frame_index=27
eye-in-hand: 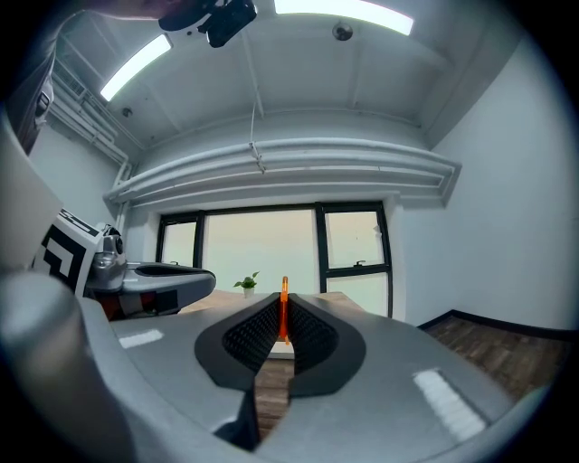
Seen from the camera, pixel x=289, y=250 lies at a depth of 1.6 m.
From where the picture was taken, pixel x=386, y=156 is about 1.1 m away.
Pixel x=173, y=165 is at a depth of 1.1 m.
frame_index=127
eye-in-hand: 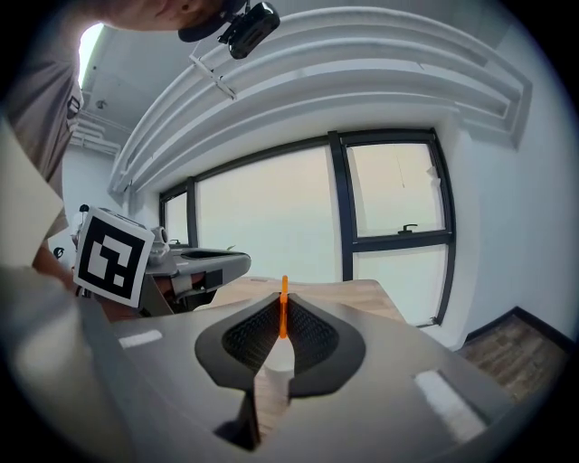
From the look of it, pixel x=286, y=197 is 1.1 m from the camera.
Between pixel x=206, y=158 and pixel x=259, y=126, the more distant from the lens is pixel x=206, y=158.
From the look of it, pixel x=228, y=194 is 1.3 m from the camera.
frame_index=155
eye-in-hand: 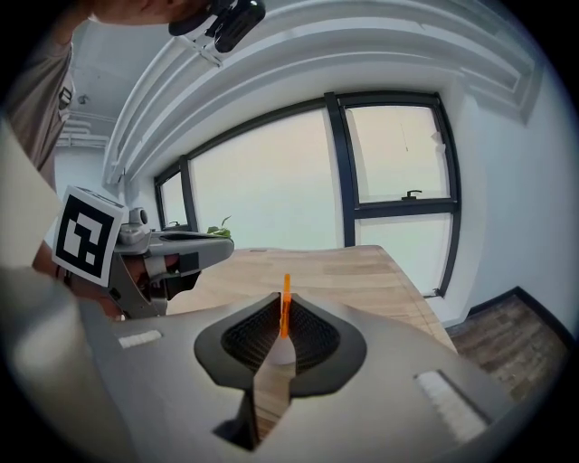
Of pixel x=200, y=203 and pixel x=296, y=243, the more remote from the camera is pixel x=200, y=203.
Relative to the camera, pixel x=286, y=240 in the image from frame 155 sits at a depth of 1.1 m.
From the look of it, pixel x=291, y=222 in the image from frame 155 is 1.1 m from the camera.
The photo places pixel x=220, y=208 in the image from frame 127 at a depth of 1.3 m.
